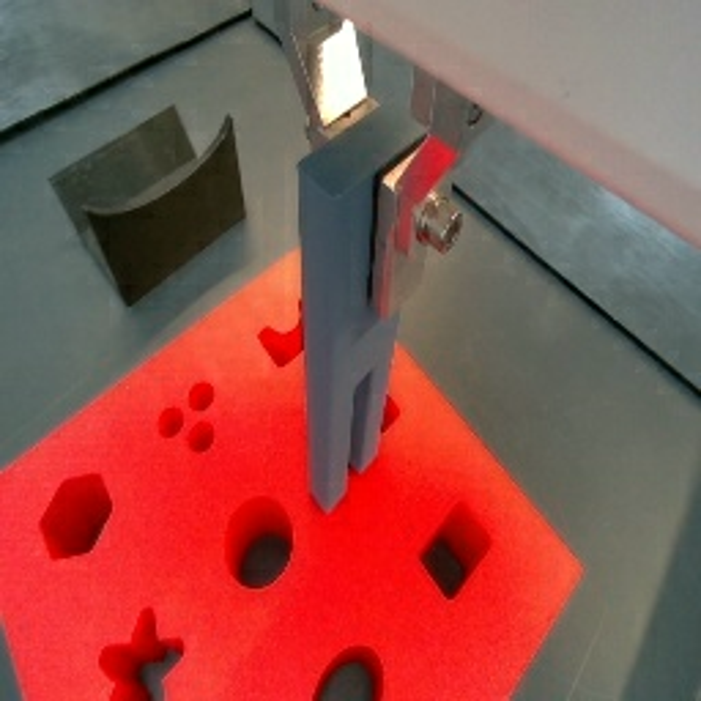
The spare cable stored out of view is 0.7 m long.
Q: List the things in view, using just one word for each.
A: Gripper, block, board, fixture, table
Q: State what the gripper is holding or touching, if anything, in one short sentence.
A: The gripper is holding a blue-grey block with two prongs pointing down.
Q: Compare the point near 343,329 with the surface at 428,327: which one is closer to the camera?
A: point near 343,329
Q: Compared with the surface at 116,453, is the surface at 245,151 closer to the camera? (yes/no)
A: no
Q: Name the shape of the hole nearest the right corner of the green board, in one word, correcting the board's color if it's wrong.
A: Red
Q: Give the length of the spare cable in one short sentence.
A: The spare cable is 0.7 m long.
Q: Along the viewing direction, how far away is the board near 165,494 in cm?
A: 22.7
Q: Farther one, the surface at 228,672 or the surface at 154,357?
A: surface at 154,357
